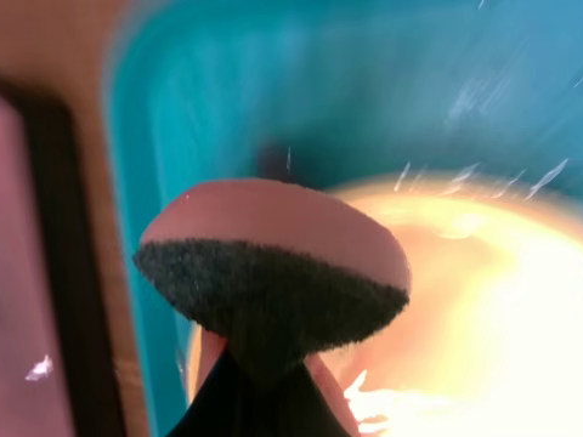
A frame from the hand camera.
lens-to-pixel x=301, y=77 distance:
160 mm
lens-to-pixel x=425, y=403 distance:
175 mm
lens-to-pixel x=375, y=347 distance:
175 mm
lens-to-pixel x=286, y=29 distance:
158 mm
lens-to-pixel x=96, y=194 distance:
189 mm
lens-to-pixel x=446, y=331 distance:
168 mm
